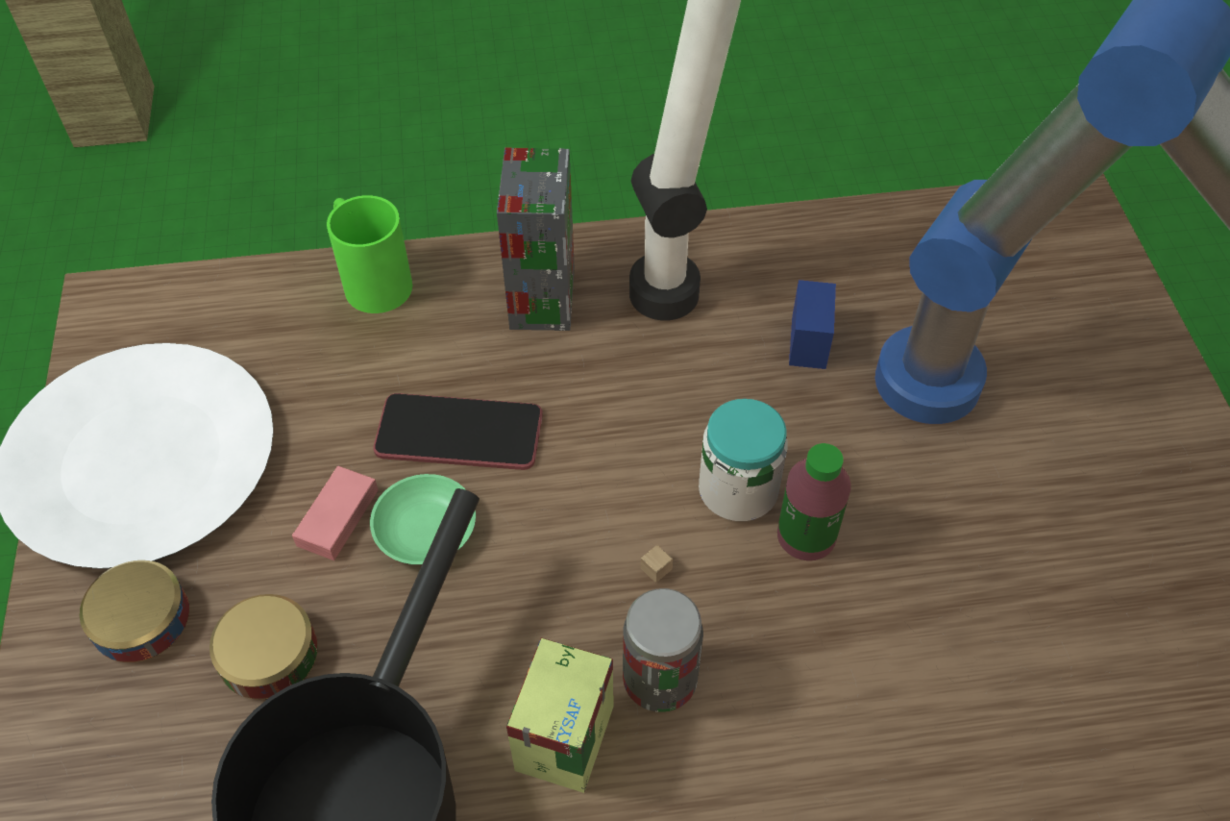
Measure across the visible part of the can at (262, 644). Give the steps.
Physical size ≈ 8.3 cm
Opposite edges: (216, 669), (309, 621)
Size in pixels = √((309 - 216)² + (669 - 621)²) = 105 px
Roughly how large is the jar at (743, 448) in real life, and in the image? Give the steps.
Physical size ≈ 11.5 cm
Opposite edges: (730, 519), (753, 400)
Size in pixels = √((753 - 730)² + (519 - 400)²) = 121 px
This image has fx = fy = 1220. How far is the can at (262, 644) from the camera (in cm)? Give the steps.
Depth = focal length × physical size / size in pixels = 1220 × 8.3 / 105 = 96.4 cm
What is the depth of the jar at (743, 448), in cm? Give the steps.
Depth = focal length × physical size / size in pixels = 1220 × 11.5 / 121 = 116.0 cm
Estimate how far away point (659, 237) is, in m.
1.202
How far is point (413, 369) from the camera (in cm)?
124.4
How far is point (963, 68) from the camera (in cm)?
248.8
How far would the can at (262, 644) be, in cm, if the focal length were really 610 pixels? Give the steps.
Depth = focal length × physical size / size in pixels = 610 × 8.3 / 105 = 48.2 cm
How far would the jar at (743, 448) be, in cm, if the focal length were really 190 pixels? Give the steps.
Depth = focal length × physical size / size in pixels = 190 × 11.5 / 121 = 18.1 cm
